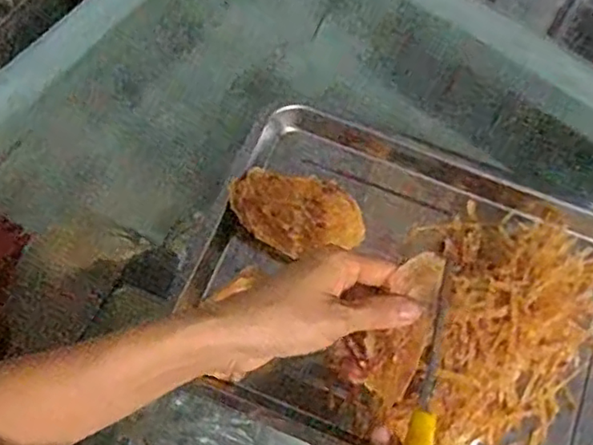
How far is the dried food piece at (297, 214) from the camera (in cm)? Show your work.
Edges: (228, 205), (365, 227)
Real span ≈ 11.9 cm
Span in pixels = √((365 - 228)² + (227 - 205)²) = 139 px
Focal length ≈ 650 px
Depth = focal length · real span / span in pixels = 650 · 11.9 / 139 = 55.6 cm
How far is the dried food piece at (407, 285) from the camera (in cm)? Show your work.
Edges: (446, 256), (342, 375)
Real span ≈ 10.1 cm
Span in pixels = √((446 - 342)² + (375 - 256)²) = 158 px
Depth = focal length · real span / span in pixels = 650 · 10.1 / 158 = 41.6 cm
